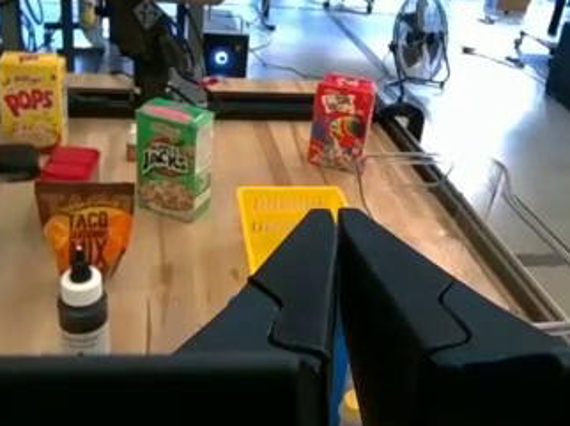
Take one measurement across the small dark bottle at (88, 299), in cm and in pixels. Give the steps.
True span ≈ 3.0 cm
Endpoints: (59, 299), (105, 299)
Span in pixels = 105 − 59 = 46 px
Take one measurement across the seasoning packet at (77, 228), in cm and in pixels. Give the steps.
True span ≈ 7.3 cm
Endpoints: (43, 228), (131, 228)
Span in pixels = 131 − 43 = 88 px
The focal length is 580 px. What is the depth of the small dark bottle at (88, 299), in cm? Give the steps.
Distance = focal length × true span ÷ span in pixels = 580 × 3.0 ÷ 46 = 37.8 cm
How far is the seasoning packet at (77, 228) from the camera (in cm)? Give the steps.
Distance = focal length × true span ÷ span in pixels = 580 × 7.3 ÷ 88 = 48.1 cm
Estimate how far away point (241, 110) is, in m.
0.897
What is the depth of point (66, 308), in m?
0.396
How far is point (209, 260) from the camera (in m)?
0.582
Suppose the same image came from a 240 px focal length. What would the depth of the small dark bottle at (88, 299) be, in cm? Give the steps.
Distance = focal length × true span ÷ span in pixels = 240 × 3.0 ÷ 46 = 15.7 cm
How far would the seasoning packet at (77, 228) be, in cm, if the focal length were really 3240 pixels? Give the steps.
Distance = focal length × true span ÷ span in pixels = 3240 × 7.3 ÷ 88 = 268.8 cm
